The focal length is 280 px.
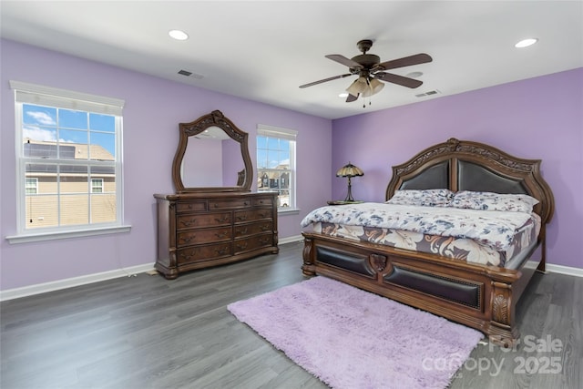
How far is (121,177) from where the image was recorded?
11.3ft

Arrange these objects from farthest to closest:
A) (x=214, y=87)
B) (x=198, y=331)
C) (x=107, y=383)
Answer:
(x=214, y=87), (x=198, y=331), (x=107, y=383)

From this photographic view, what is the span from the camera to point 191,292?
116 inches

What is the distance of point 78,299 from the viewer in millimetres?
2775

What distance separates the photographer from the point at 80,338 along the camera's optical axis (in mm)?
2094

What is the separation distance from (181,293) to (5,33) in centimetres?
296

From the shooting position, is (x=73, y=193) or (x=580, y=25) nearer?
(x=580, y=25)

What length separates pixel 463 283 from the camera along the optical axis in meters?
2.24

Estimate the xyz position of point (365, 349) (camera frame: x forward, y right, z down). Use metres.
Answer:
(1.92, 0.51, 1.06)

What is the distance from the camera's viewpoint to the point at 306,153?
18.7ft

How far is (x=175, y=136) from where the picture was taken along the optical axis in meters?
3.86

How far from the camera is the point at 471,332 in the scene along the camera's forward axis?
6.98ft

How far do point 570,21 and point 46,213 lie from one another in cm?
532

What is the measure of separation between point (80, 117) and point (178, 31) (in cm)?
166

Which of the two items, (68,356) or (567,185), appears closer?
(68,356)

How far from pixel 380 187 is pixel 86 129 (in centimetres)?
461

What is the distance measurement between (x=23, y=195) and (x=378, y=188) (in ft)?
16.6

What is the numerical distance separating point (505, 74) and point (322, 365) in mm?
4039

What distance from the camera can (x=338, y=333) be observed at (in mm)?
2121

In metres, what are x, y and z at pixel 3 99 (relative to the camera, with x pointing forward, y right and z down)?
(2.72, -2.80, -0.92)

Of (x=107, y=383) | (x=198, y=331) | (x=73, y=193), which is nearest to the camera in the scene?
(x=107, y=383)

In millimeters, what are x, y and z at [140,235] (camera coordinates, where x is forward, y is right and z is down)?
(3615, -1941, 528)
